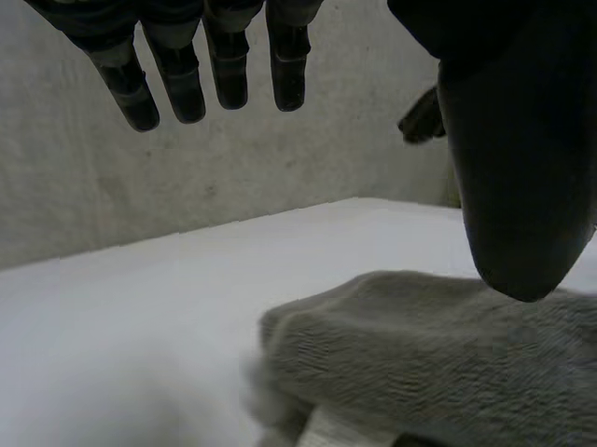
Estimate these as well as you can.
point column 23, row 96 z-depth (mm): 529
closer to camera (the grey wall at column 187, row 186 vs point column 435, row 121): point column 435, row 121
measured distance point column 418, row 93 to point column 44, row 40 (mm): 950
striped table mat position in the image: No striped table mat in view.
